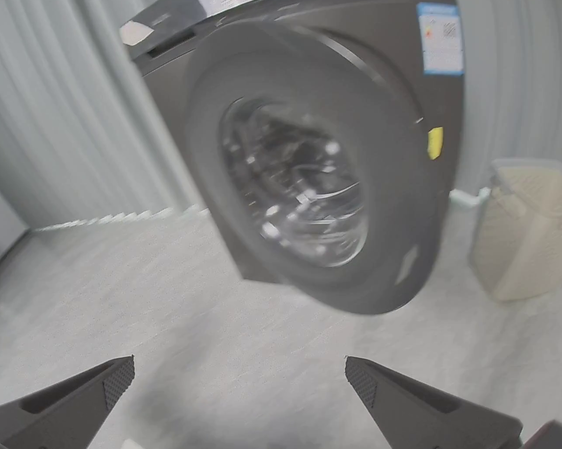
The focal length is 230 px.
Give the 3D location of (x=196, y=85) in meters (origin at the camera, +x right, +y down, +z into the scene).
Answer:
(-0.148, -0.266, 0.373)

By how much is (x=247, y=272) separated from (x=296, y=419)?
1.556 ft

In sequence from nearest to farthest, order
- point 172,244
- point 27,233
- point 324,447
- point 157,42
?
point 157,42 → point 324,447 → point 172,244 → point 27,233

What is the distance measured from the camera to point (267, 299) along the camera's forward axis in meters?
0.75

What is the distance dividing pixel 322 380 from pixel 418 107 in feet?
2.06

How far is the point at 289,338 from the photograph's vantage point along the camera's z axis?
62.5 cm

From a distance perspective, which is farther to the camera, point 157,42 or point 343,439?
point 343,439

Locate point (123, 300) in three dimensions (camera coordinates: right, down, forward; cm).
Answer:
(-72.0, 34.8, 85.1)

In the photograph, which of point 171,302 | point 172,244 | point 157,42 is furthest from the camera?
point 172,244

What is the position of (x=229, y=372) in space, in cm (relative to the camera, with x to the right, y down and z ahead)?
(-13.4, 42.7, 56.1)

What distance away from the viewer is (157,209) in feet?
4.54

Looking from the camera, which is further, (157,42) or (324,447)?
(324,447)

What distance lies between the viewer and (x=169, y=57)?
0.34m

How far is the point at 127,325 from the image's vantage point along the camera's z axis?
73.4cm

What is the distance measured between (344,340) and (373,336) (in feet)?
0.28

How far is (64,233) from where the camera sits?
1.71 meters

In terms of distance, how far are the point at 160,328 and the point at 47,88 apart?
157.5cm

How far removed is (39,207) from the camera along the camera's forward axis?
5.421ft

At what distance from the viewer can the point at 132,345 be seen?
0.66 metres

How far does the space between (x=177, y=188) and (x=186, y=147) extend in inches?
33.65

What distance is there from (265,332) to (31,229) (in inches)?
148.84

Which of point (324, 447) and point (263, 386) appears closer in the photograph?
point (324, 447)

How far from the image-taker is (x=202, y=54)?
32.5 centimetres
